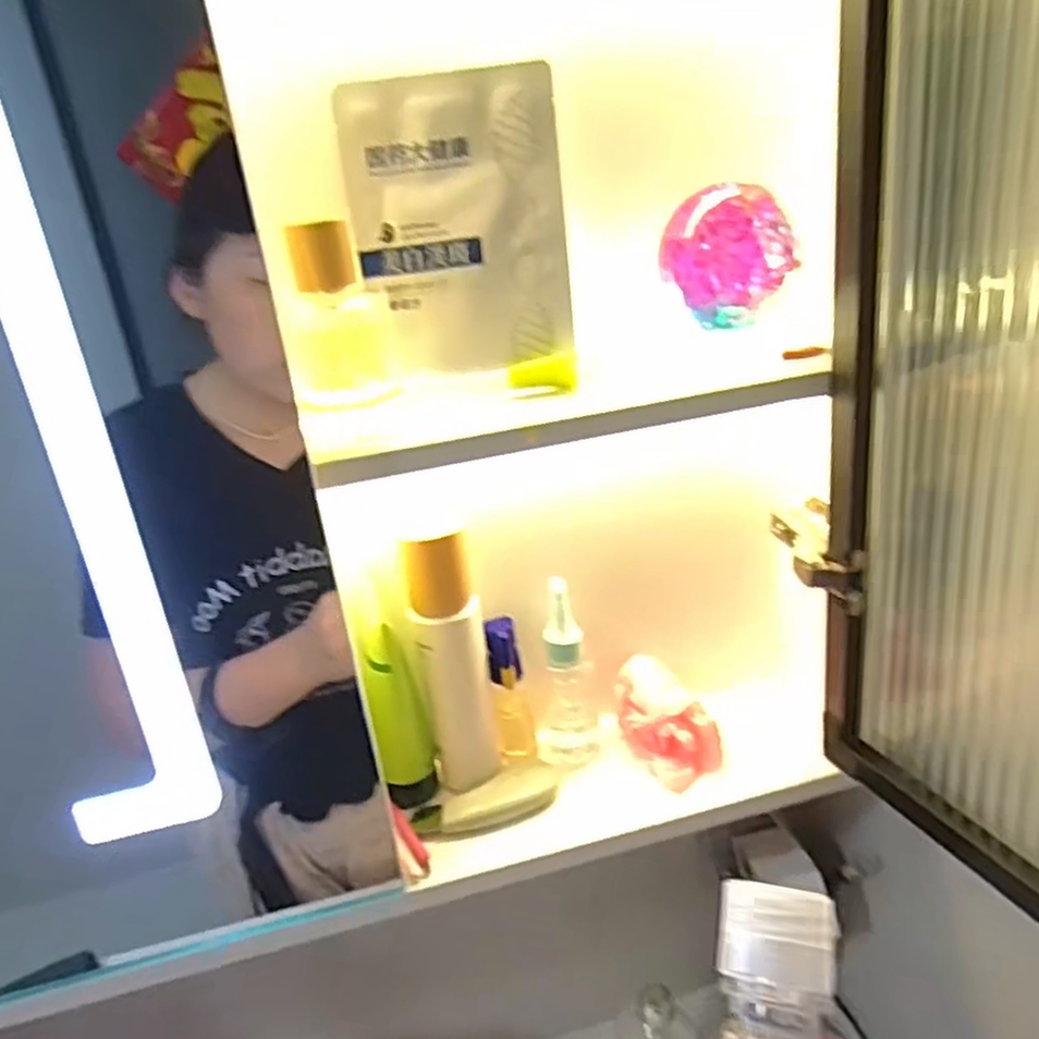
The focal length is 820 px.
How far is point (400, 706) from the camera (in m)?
0.470
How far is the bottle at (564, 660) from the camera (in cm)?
52.5
